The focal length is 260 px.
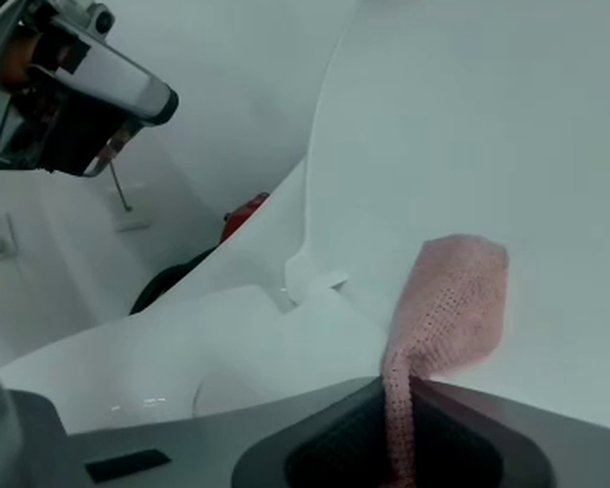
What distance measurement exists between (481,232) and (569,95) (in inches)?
3.12

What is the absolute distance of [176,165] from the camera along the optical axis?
0.605 m

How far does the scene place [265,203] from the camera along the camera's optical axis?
0.234 meters

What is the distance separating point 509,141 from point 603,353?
107 mm

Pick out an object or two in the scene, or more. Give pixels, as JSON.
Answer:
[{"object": "pink mesh cloth", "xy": [451, 301]}]

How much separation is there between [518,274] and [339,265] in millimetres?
122

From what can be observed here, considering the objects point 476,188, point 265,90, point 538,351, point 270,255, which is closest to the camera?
point 538,351

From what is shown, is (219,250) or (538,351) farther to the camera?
(219,250)

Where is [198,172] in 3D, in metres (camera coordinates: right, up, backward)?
(-0.256, 0.164, -0.633)

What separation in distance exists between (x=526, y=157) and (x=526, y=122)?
1.7 cm

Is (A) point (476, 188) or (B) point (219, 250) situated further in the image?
(B) point (219, 250)

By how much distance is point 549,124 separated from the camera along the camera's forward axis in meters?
0.075

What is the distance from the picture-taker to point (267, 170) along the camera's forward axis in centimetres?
70.5

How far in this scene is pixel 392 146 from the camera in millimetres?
151

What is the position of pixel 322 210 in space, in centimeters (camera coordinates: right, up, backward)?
(1.3, 2.6, -20.3)

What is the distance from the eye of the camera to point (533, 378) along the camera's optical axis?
0.265 feet

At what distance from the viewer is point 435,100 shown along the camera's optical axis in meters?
0.125

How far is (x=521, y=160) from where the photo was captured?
0.088 metres
